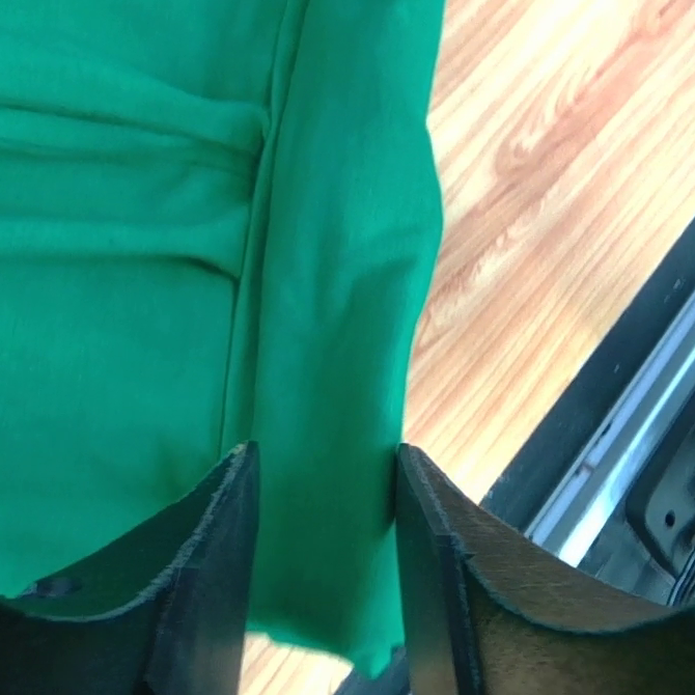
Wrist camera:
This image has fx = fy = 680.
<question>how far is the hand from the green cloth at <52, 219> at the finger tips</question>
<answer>0.09 m</answer>
